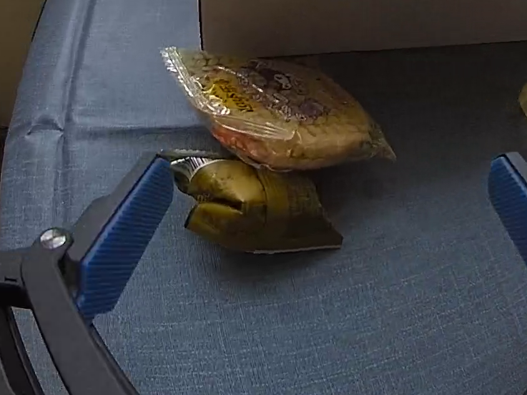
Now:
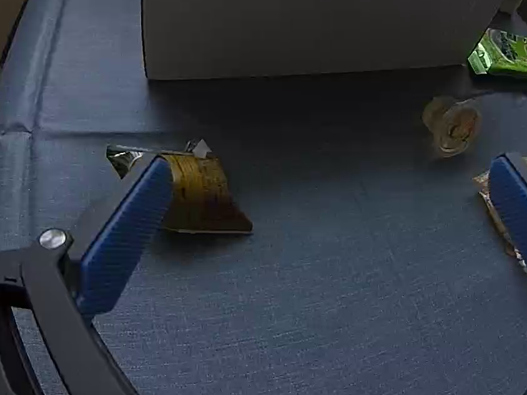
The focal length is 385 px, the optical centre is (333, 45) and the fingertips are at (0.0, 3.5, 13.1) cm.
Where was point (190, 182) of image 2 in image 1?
[272, 196]
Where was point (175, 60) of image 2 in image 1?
[238, 32]
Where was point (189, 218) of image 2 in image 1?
[270, 237]
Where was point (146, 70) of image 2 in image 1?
[202, 45]
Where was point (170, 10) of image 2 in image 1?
out of view
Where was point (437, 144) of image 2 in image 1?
out of view
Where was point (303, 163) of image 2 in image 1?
[396, 157]
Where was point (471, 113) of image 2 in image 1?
out of view
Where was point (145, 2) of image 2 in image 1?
out of view
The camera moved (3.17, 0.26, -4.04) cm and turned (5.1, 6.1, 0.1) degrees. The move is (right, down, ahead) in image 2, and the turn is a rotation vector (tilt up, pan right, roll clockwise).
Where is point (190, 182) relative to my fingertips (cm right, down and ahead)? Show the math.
In image 1: (272, 196)
Lens distortion: too large to triangulate
Estimated depth ~ 16.8 cm
Right of the camera ~ -6.9 cm
Down from the camera ~ 6.6 cm
From the fingertips = (right, down, depth) - fingertips = (-6.9, 6.6, 16.8) - (0.0, 3.5, 13.1) = (-6.9, 3.1, 3.7) cm
Between the fingers? no
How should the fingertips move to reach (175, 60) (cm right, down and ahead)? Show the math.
In image 1: (238, 32)
Lens distortion: too large to triangulate
Estimated depth ~ 23.9 cm
Right of the camera ~ -10.4 cm
Down from the camera ~ 1.0 cm
From the fingertips = (right, down, depth) - fingertips = (-10.4, 1.0, 23.9) - (0.0, 3.5, 13.1) = (-10.4, -2.5, 10.8) cm
Between the fingers? no
